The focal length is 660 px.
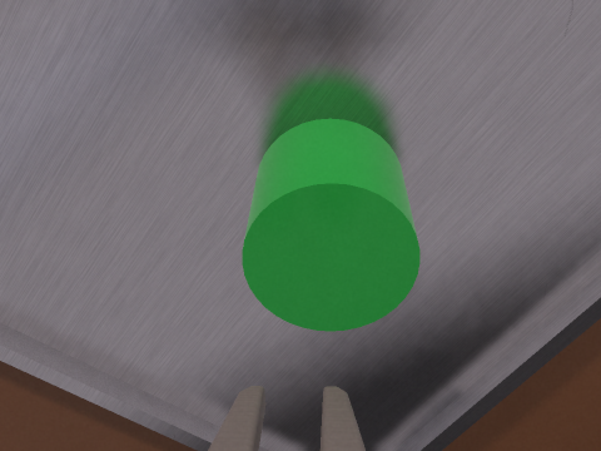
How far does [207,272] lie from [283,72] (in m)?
0.06

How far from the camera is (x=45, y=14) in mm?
150

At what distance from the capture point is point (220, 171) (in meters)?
0.17

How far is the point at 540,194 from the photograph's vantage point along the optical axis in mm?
169

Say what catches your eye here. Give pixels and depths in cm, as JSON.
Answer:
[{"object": "cylinder", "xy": [331, 228], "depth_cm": 13.7}, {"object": "tray", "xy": [178, 127], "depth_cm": 16.3}]

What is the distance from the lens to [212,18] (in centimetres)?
14.9

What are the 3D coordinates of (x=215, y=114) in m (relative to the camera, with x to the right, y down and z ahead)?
(-0.020, -0.027, 0.161)

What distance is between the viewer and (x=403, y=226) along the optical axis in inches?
5.34

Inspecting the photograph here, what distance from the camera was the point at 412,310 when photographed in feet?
0.62

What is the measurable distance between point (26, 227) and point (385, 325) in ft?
0.34

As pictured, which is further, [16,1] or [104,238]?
[104,238]

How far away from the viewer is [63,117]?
0.534 ft

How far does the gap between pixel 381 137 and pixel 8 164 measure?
94mm

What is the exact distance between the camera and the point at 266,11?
148 millimetres

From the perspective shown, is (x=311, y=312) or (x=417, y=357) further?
(x=417, y=357)

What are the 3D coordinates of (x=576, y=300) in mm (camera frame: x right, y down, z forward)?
(79, 21, 184)

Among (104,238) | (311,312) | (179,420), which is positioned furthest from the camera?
(179,420)
